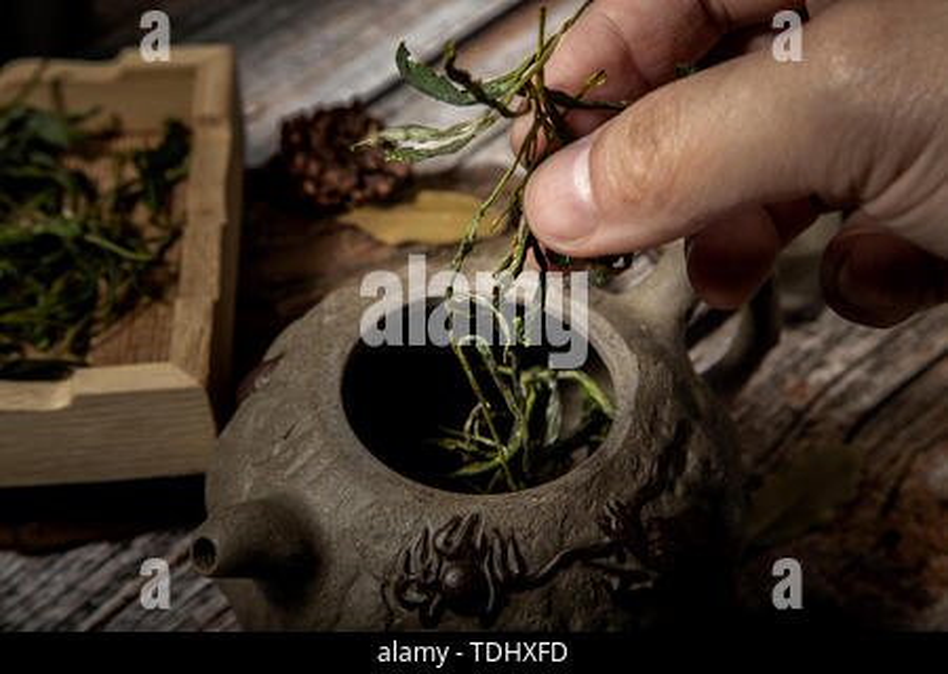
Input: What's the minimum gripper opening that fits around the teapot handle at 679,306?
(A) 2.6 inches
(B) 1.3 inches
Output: B
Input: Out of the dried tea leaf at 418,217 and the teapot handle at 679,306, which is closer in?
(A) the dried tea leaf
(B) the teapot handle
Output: B
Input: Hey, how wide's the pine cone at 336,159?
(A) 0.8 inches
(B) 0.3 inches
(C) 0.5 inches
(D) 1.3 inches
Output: D
